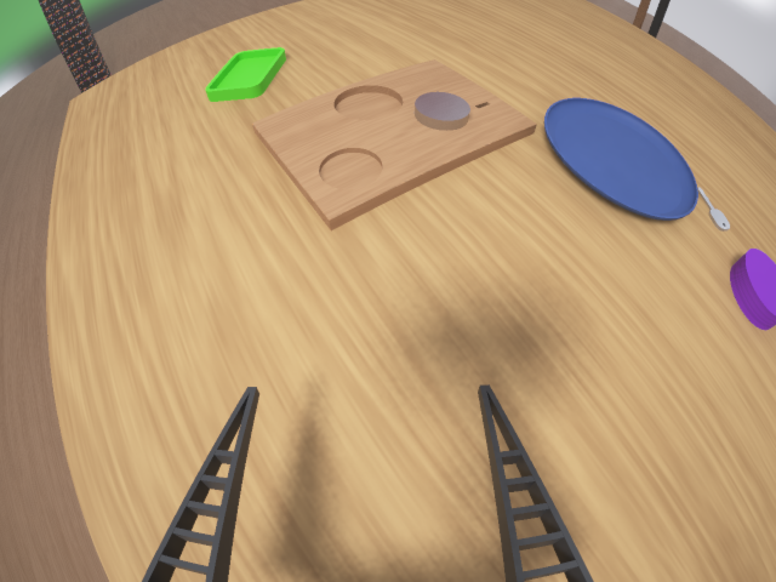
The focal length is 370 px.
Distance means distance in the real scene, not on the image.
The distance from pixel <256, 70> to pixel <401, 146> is 0.197 m.
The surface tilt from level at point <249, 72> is 0°.
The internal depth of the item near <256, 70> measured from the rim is 0.008 m.
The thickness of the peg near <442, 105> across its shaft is 0.040 m.
